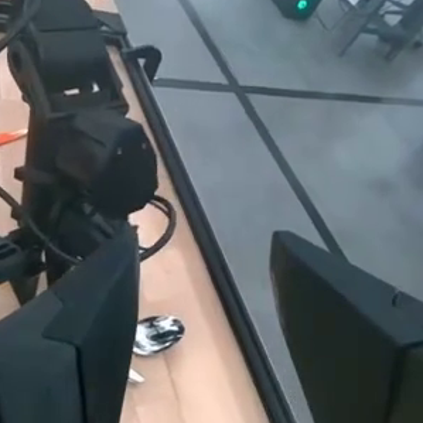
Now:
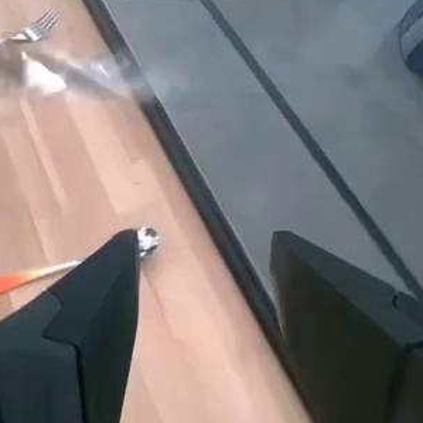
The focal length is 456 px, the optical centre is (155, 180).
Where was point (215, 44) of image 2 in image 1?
[248, 139]
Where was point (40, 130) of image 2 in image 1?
hidden
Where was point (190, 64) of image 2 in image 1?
[221, 155]
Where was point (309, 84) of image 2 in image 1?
[336, 187]
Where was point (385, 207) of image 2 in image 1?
hidden
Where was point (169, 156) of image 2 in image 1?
[199, 247]
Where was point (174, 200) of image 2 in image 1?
[200, 291]
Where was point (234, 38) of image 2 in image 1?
[266, 136]
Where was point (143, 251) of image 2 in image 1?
[165, 338]
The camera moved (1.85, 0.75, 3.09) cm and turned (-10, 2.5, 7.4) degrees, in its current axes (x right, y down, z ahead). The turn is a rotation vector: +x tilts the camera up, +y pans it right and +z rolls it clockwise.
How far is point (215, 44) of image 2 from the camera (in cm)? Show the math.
Match in image 1: (248, 139)
Lens distortion: small
With the camera's turn undone = (248, 139) rotated by (10, -2.5, -7.4) degrees = (219, 47)
Shift in x = 219 − 215 = 4 px, too small to triangulate
Estimated depth ≈ 228.6 cm
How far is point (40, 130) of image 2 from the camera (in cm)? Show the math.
Match in image 1: hidden, so can't triangulate
Estimated depth ≈ 56.4 cm
